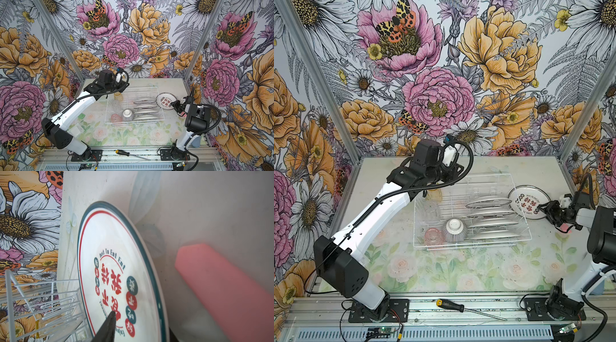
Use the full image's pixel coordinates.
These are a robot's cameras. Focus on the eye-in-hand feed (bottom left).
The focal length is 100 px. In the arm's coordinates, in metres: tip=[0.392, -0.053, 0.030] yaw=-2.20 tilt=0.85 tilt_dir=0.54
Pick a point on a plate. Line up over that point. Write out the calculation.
Plate: pixel (103, 237)
Spot straight below the gripper: (137, 313)
Gap right in the picture ≈ -0.057 m
Gap up in the picture ≈ 0.073 m
Picture right, in the arm's axes = (cos(yaw), sin(yaw)) = (cos(-2.20), sin(-2.20)) = (-0.589, -0.808)
Picture up, in the arm's axes = (-sin(yaw), cos(yaw)) = (0.808, -0.589)
Move = gap right × picture right + gap up × picture up = -0.057 × (-0.589, -0.808) + 0.073 × (0.808, -0.589) = (0.093, 0.003) m
Target = tip + move = (0.392, -0.053) + (0.093, 0.003) = (0.485, -0.050) m
Length of the move = √(0.093² + 0.003²) = 0.093 m
Lined up before moving (within 0.02 m)? 0.093 ≥ 0.02, so no
